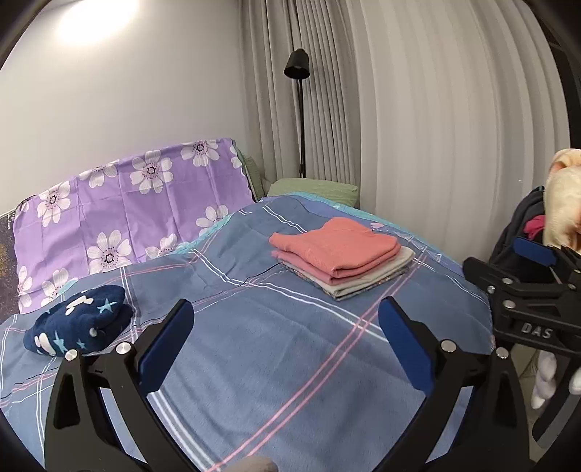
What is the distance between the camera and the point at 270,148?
1.521m

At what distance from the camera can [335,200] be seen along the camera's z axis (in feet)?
3.190

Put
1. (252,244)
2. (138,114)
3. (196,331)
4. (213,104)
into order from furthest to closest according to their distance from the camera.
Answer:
(213,104) > (138,114) > (252,244) > (196,331)

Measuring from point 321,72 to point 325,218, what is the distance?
0.865 meters

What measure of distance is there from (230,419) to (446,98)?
1.205 m

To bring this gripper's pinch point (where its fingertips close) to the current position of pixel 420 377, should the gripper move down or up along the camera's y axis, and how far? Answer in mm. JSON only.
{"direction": "down", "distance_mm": 19}

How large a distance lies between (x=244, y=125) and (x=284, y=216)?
115.2cm

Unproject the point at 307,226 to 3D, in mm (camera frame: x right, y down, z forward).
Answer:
(73, -34, 792)

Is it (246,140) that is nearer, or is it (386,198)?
(386,198)

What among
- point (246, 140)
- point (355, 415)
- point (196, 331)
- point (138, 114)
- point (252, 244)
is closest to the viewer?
point (355, 415)

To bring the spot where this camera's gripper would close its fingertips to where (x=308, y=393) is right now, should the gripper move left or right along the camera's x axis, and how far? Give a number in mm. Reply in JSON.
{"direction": "right", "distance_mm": 26}

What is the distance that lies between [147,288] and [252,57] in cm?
169.4

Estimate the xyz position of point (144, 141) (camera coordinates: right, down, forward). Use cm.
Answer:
(-87.6, -57.6, 105.8)

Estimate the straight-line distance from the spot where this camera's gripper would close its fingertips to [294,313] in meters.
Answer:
0.244

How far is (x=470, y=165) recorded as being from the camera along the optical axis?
67.0cm

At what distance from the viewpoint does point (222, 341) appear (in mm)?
314

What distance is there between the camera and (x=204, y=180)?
1161 millimetres

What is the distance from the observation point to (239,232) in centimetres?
80.9

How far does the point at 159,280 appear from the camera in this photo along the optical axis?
1.996 ft

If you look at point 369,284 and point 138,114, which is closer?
point 369,284

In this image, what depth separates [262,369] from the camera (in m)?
0.264

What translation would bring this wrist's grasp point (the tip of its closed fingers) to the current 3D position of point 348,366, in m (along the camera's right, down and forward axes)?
(0.081, 0.140, 0.119)

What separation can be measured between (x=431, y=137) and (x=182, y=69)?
1.597 m

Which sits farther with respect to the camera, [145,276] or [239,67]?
[239,67]

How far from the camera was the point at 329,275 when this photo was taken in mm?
357

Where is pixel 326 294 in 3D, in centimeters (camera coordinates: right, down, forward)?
(7.2, 10.6, 38.9)

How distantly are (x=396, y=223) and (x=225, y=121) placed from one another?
1.370 metres
